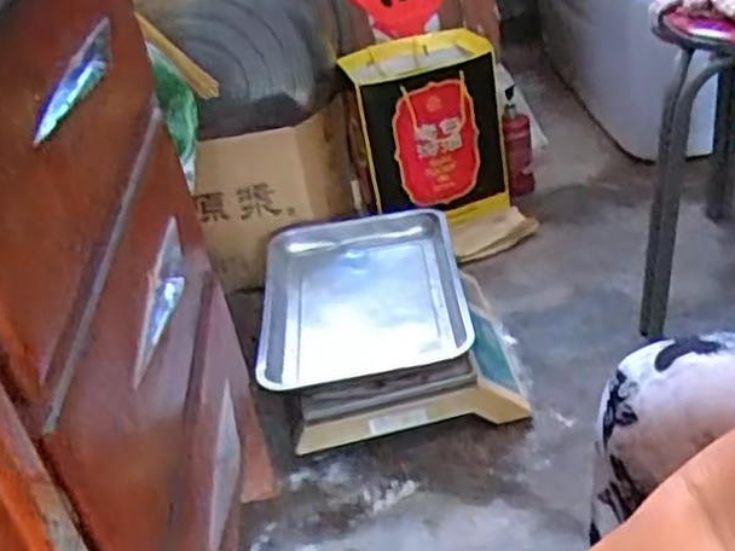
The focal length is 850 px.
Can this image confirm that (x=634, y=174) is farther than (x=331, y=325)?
Yes

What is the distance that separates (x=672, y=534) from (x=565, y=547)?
60.8 centimetres

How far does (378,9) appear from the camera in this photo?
1.653 m

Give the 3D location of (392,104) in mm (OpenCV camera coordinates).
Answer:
(43, -283, 1398)

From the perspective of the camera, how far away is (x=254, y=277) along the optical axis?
1479 mm

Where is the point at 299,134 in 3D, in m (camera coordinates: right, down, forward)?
(-0.107, -0.227, 1.375)

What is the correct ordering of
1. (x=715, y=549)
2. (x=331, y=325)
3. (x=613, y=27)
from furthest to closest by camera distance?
(x=613, y=27) → (x=331, y=325) → (x=715, y=549)

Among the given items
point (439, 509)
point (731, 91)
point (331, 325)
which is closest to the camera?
point (439, 509)

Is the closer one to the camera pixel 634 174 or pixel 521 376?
pixel 521 376

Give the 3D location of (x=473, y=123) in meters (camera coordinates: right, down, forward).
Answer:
(0.185, -0.264, 1.457)

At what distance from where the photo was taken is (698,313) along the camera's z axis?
4.139 ft

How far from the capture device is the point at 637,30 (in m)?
1.876

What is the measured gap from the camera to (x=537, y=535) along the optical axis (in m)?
0.970

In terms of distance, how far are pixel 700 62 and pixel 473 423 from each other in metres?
0.539

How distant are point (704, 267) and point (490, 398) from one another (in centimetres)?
45.2

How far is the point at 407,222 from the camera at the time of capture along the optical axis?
1.326 m

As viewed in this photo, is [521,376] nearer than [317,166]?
Yes

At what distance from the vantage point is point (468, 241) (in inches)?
57.40

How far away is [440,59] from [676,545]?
3.958ft

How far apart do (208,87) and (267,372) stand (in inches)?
16.25

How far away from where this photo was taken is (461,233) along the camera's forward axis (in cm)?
147.4

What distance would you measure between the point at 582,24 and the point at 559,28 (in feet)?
0.174

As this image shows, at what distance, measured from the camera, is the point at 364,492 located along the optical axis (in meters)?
1.078
